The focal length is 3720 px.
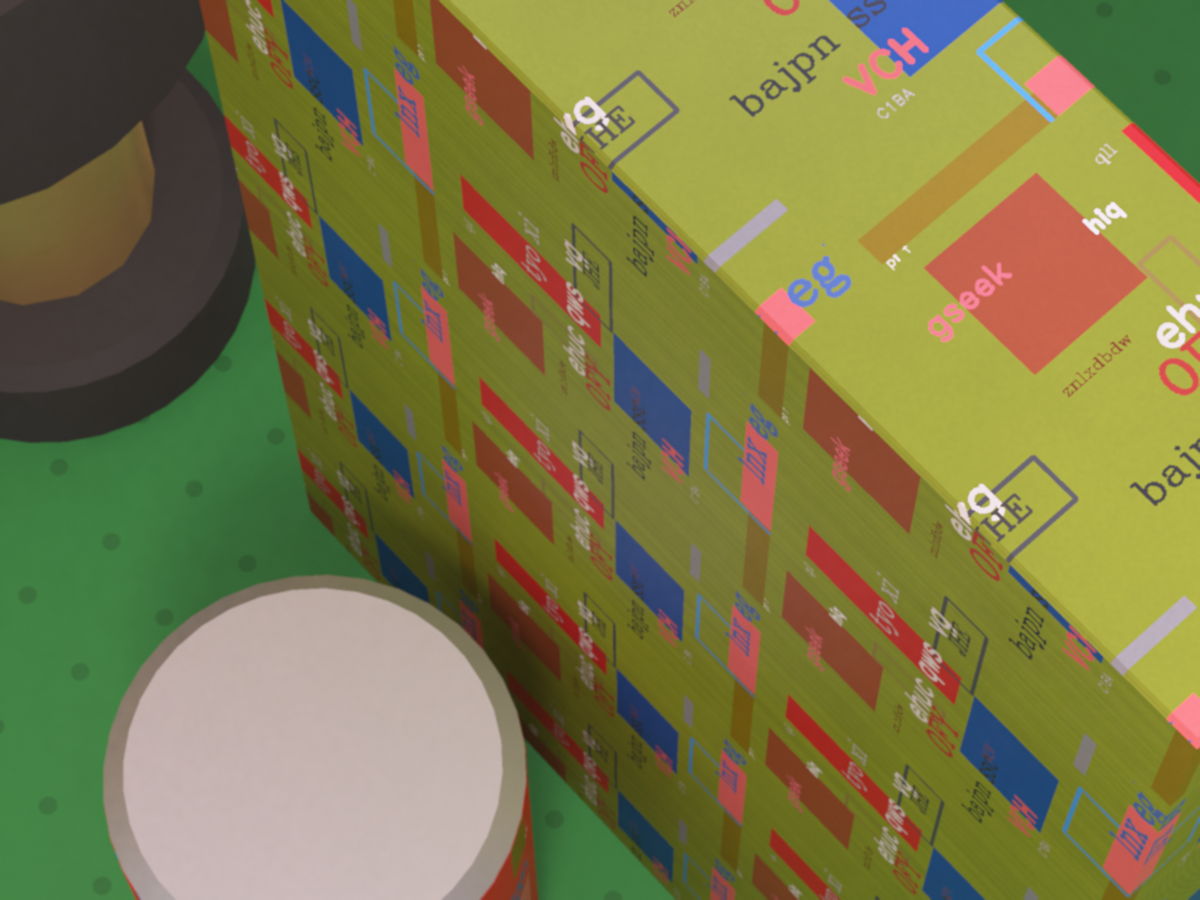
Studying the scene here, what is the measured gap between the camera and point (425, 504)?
0.689 meters

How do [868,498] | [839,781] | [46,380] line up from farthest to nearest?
[46,380]
[839,781]
[868,498]

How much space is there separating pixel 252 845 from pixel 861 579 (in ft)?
0.566

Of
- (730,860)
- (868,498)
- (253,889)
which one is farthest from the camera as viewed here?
(730,860)

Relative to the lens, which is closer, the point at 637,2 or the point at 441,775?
the point at 637,2

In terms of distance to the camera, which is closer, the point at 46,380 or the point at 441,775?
the point at 441,775

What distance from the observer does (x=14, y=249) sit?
2.422 ft

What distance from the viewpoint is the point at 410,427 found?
2.158ft

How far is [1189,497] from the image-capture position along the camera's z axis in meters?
0.456

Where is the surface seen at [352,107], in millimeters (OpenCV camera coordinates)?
(-37, -51, 550)

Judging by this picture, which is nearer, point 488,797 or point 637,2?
point 637,2

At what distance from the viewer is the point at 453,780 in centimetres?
64.4

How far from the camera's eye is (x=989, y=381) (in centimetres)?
46.2

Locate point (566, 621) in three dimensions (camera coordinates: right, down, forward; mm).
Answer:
(-6, 31, 662)

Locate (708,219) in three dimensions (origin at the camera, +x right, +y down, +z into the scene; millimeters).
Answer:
(14, -29, 471)

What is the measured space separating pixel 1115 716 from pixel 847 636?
0.246 feet

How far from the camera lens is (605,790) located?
0.732 metres

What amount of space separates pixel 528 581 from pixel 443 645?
2.1cm

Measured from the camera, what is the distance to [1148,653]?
0.448 meters

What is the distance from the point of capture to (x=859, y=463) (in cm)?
47.4

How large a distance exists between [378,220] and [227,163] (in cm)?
20.0

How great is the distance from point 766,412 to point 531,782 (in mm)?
281

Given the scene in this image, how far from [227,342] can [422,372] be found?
175 millimetres
